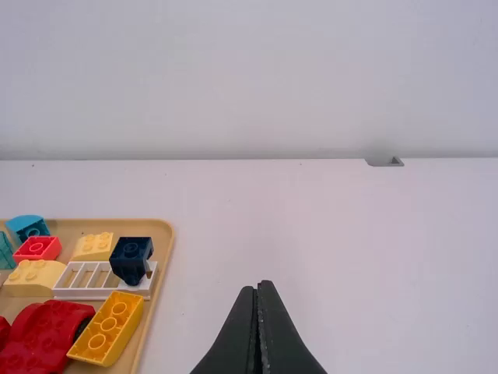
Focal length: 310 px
> How far vertically does the big red block located at <50, 338> sit from the gripper's forward line, in the gripper's own frame in mm?
Target offset 145 mm down.
> By how much, and which way, is the teal block located at <5, 252> off to the side of the gripper in mm?
278 mm to the left to line up with the teal block located at <5, 252>.
> Is the shallow tan tray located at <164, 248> positioned to the left or right of the gripper in this frame?
Looks like left.
> How far are the gripper fingertips from the rectangular yellow plastic block located at <115, 334> in mm?
Something like 216 mm.
> Going 320 mm along the direction the fingers point: short of the teal block located at <5, 252> still?
no
> Where's the big red block located at <50, 338> relative to the claw, left or right?
Hmm, left.
> Along the gripper's pointing direction, how far is the fingertip plane from the big red block located at <50, 338> in mm?
About 98 mm, forward only.
